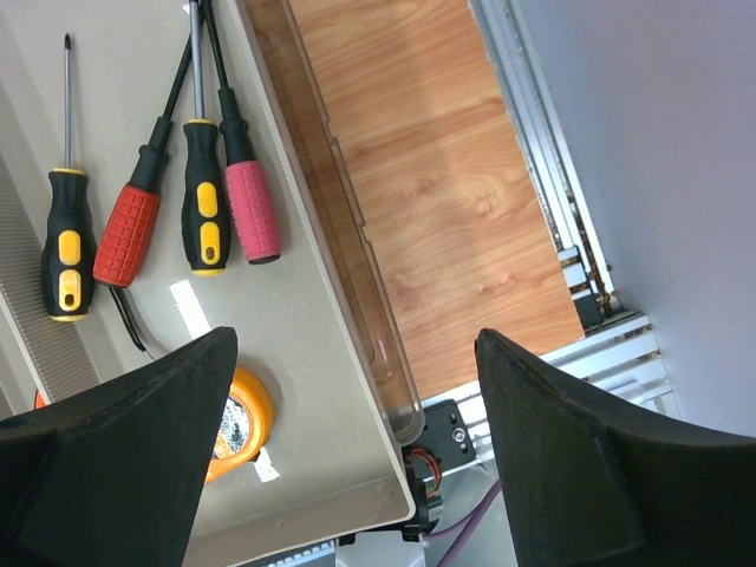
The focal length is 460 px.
Swiping the screwdriver near 69,251 toward the gripper: right or left, from the camera's view? -> right
To swap the places of the pink handle near 251,200 and the screwdriver near 69,251, which way in the image must the screwdriver near 69,251 move, left or right? -> right
Of two statements, 'the pink handle near 251,200 is left of the centre' and 'the pink handle near 251,200 is right of the centre', which is false, the second or the first? -> the second
